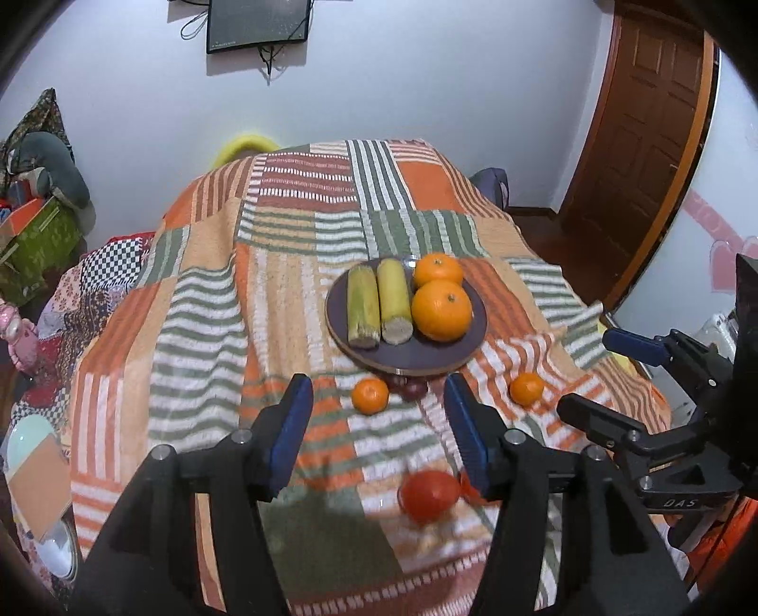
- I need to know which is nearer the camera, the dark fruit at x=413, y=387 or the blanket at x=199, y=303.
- the dark fruit
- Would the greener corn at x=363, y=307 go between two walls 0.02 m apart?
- no
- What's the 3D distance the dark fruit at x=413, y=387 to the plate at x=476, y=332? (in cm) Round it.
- 11 cm
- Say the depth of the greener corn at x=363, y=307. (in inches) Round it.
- 12 in
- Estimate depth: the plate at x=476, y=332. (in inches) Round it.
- 13 in
